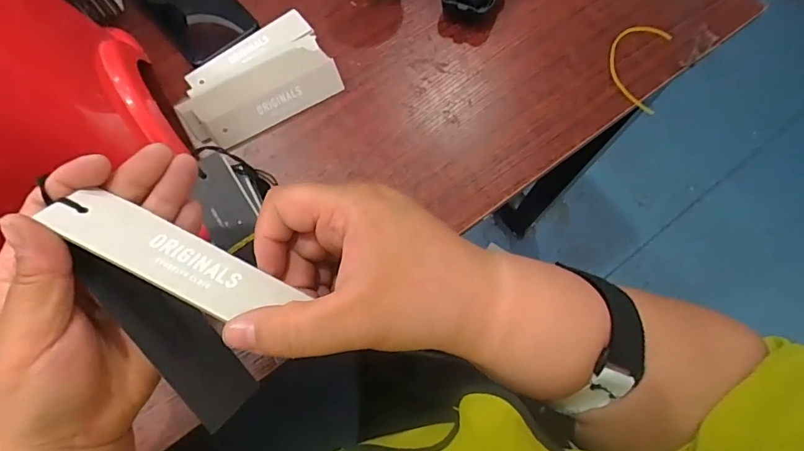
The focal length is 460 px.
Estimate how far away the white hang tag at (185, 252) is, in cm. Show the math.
Endpoints: (32, 217), (311, 298)
Real span ≈ 13.0 cm
Span in pixels = √((311 − 32)² + (298 − 217)²) = 291 px
Depth = focal length × real span ÷ span in pixels = 460 × 13.0 ÷ 291 = 20.5 cm
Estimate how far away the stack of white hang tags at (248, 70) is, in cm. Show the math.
Endpoints: (187, 129), (321, 49)
Real span ≈ 14.7 cm
Span in pixels = √((321 − 187)² + (129 − 49)²) = 156 px
Depth = focal length × real span ÷ span in pixels = 460 × 14.7 ÷ 156 = 43.3 cm
